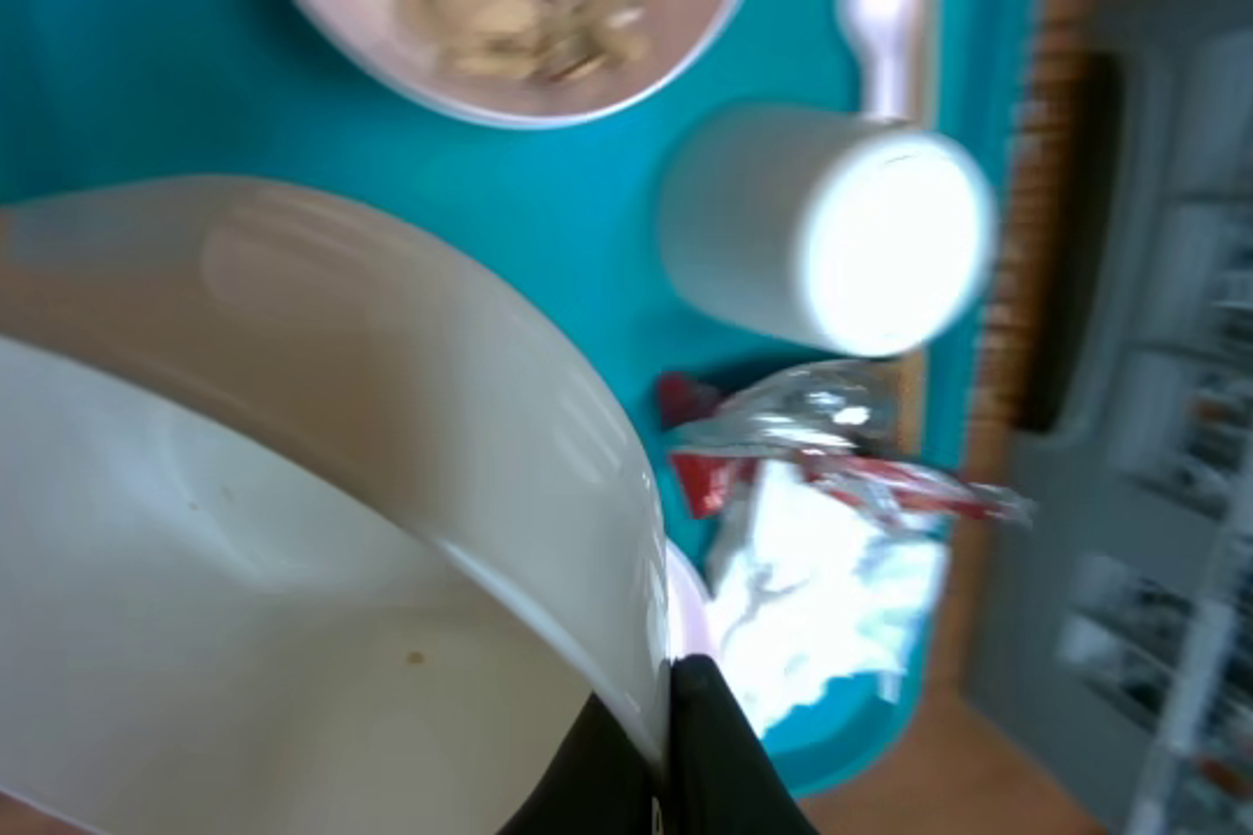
Q1. If x were measured rightward from the left edge, which of the bowl at pixel (374, 45) and the image centre would have the higher x, the centre or the object?
A1. the centre

Q2. In the picture, is moving to the bowl at pixel (374, 45) from the centre a move towards or away from the left edge?
A2. towards

